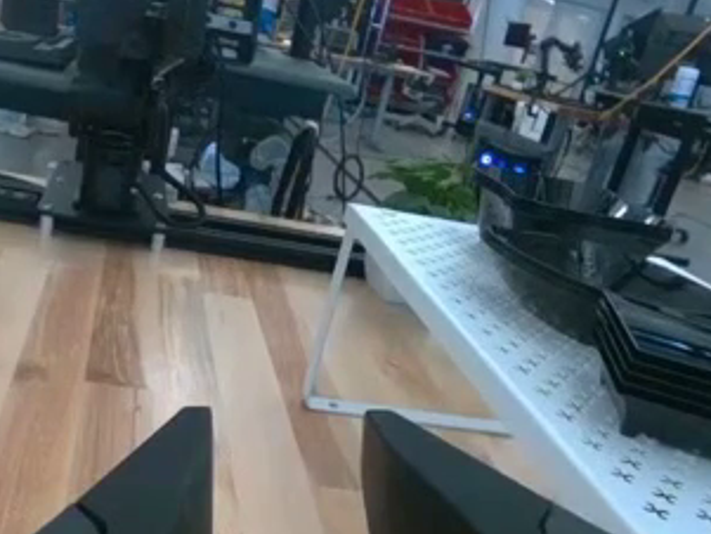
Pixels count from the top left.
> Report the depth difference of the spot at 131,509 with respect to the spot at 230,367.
approximately -0.454 metres
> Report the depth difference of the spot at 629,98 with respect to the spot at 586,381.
approximately 4.087 metres
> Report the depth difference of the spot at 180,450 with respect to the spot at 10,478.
approximately -0.263 metres
